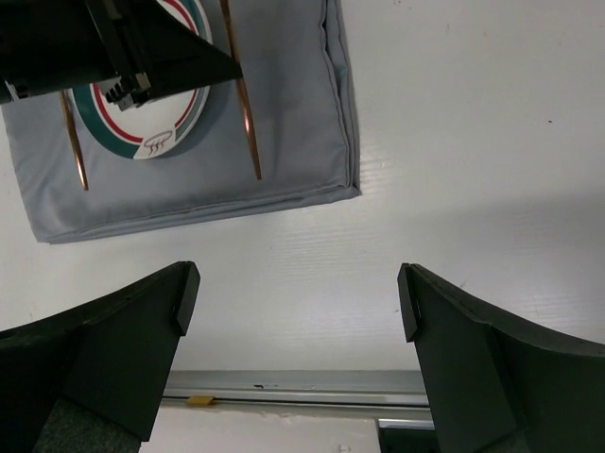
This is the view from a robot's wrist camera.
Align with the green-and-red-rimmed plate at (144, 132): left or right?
left

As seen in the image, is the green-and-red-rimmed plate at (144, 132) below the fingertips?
no

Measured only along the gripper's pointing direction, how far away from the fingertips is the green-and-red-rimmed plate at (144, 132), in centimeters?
26.7cm

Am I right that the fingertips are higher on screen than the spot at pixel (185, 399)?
yes

